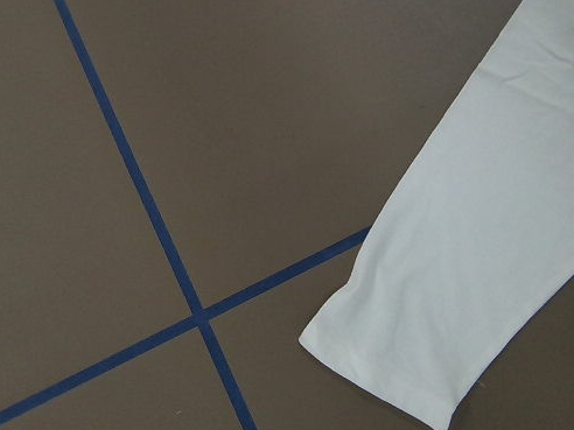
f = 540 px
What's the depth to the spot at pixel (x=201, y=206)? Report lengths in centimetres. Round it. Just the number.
47

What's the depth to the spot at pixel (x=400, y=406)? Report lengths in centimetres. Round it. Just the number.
43

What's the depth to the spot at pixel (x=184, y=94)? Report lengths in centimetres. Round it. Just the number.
50

